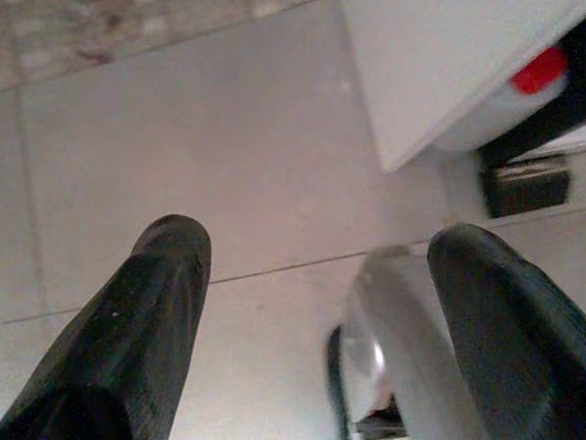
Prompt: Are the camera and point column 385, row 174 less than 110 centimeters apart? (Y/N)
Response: Y.

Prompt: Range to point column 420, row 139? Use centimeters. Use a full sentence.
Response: From where the picture was taken, point column 420, row 139 is about 41.6 centimeters away.

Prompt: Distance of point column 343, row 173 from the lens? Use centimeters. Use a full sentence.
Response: The distance between the lens and point column 343, row 173 is 56.7 centimeters.

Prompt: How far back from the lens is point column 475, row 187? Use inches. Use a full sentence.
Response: From the viewpoint of this photo, point column 475, row 187 is 22.1 inches away.

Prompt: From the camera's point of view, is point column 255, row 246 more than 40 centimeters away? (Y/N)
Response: Y.

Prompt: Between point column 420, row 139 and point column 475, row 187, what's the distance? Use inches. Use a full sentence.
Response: The actual distance between point column 420, row 139 and point column 475, row 187 is close to 7.6 inches.

